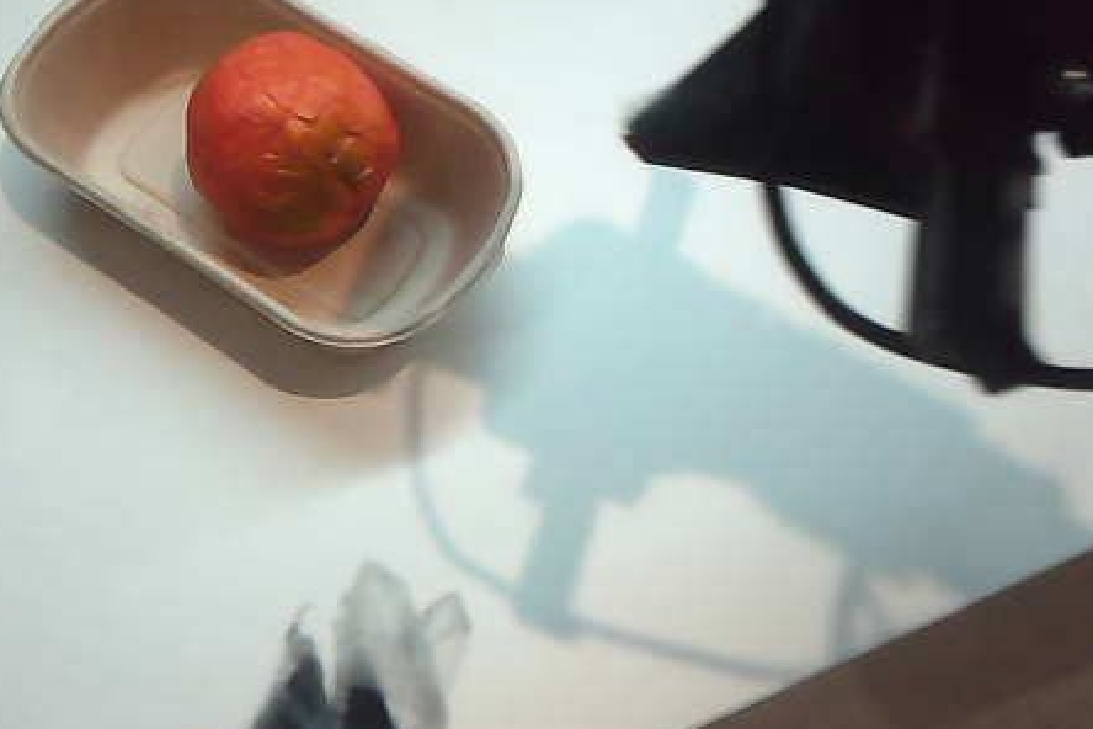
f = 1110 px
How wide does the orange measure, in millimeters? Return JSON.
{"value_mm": 75}
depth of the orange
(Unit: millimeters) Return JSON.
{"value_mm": 374}
